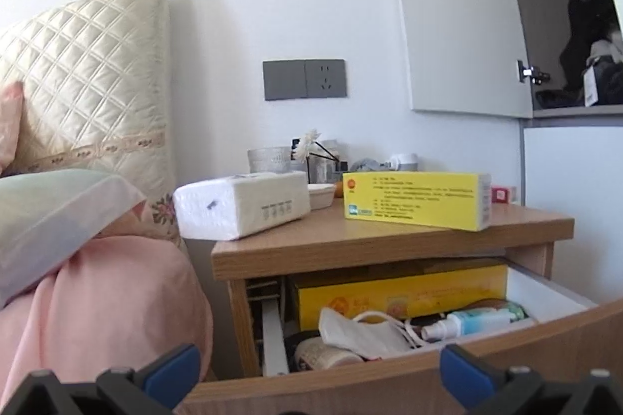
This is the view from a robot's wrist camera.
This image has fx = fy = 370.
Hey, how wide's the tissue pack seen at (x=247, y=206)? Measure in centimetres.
About 5.9cm.
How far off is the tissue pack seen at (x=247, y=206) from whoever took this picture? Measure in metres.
About 0.351m.
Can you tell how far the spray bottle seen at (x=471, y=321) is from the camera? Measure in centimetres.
About 38.5cm.
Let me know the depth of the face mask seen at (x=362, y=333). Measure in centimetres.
About 35.6cm.
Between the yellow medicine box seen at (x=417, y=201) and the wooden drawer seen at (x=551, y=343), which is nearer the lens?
The wooden drawer.
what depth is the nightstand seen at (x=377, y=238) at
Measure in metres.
About 0.330m.
